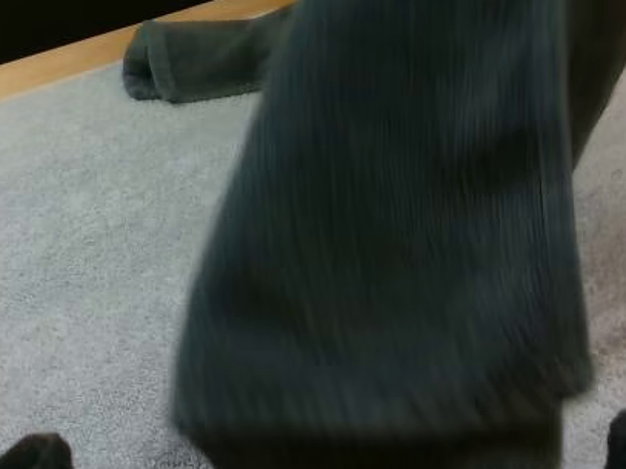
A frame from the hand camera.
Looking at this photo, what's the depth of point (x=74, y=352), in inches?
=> 19.5 inches
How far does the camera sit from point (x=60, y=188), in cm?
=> 61.1 centimeters
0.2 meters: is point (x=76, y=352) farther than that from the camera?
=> yes
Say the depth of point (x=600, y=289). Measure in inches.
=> 21.1 inches
